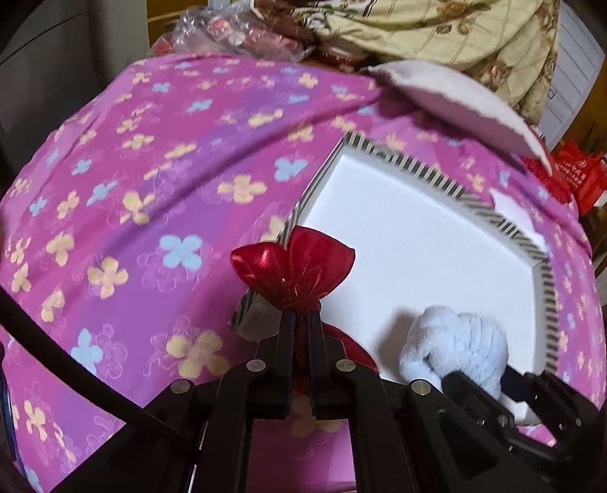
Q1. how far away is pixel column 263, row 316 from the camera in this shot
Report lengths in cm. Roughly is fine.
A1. Roughly 17 centimetres from the viewpoint.

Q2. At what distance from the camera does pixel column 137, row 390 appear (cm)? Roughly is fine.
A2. Maybe 12 centimetres.

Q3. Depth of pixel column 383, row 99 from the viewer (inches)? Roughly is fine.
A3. About 15 inches from the camera.

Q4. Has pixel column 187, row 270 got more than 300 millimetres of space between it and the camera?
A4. no

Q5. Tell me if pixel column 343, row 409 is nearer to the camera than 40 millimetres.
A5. no

